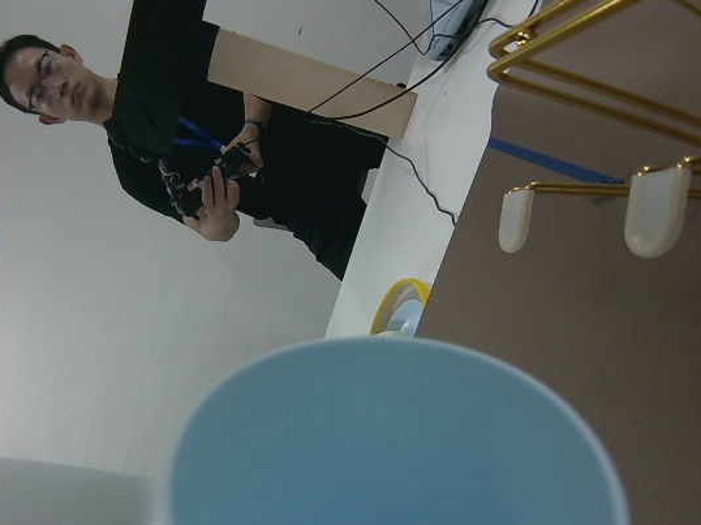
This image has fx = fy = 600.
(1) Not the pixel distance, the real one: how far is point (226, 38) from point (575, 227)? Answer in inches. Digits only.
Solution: 33.3
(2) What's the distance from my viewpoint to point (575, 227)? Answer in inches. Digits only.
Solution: 17.9
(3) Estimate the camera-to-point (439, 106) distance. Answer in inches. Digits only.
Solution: 41.9
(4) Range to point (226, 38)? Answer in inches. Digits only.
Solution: 43.4
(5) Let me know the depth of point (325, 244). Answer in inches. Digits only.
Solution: 61.9
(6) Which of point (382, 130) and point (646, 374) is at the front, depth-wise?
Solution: point (646, 374)
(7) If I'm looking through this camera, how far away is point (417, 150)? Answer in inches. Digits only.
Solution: 44.0
